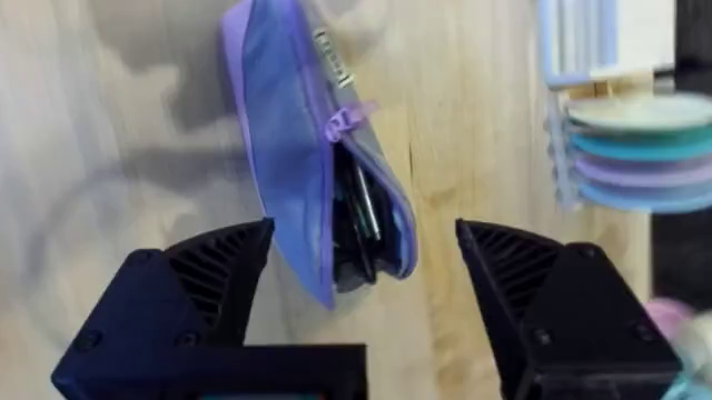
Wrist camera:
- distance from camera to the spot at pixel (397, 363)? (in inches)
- 16 inches.
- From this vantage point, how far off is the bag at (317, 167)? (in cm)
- 24 centimeters.
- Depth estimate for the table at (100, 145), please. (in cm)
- 28 centimeters.
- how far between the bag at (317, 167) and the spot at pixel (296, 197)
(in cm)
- 3 centimeters.
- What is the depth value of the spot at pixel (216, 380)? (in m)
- 0.09 meters.
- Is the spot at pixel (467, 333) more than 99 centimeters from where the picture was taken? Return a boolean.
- False
